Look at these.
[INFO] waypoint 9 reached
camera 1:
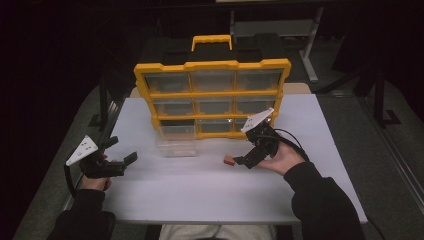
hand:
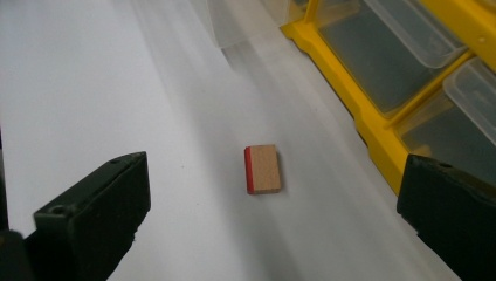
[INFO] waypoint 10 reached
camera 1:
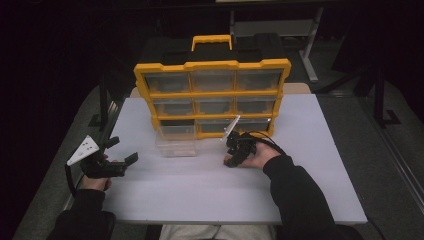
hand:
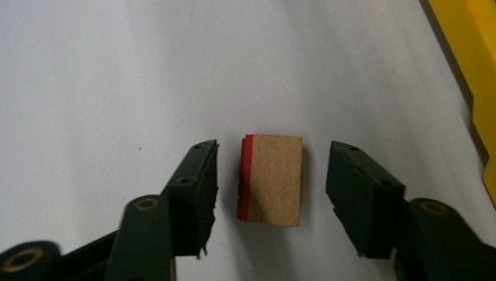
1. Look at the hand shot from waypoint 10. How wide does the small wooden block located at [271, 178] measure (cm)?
For the small wooden block located at [271, 178], the width is 2.5 cm.
